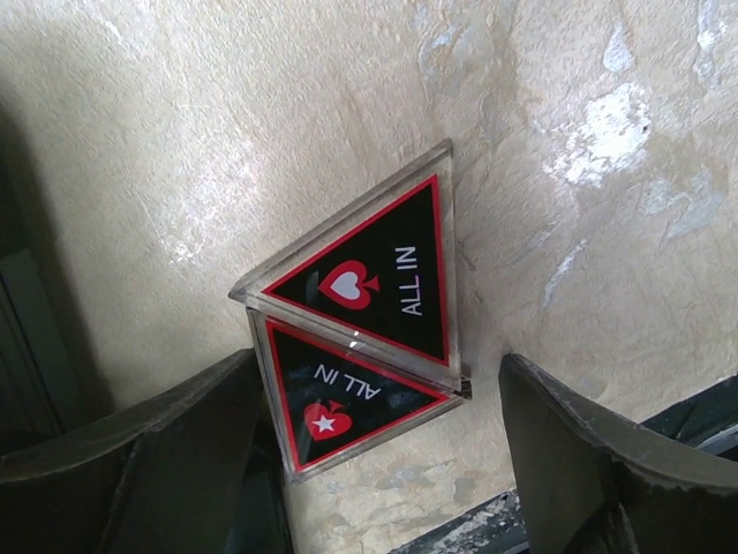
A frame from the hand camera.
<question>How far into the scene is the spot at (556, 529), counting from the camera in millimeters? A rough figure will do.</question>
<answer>The spot at (556, 529) sits about 91 mm away.</answer>
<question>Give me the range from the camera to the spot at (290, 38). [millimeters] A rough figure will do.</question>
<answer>Close to 116 mm.</answer>
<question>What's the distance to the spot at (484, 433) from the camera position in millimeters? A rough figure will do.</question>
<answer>Close to 163 mm.</answer>
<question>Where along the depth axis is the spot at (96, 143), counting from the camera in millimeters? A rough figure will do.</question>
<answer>Its depth is about 131 mm.</answer>
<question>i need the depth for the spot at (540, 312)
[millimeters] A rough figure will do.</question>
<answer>141 mm from the camera.</answer>
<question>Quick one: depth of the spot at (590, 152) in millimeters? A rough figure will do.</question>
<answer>Somewhere near 120 mm.</answer>
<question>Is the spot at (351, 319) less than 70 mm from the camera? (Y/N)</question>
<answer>N</answer>
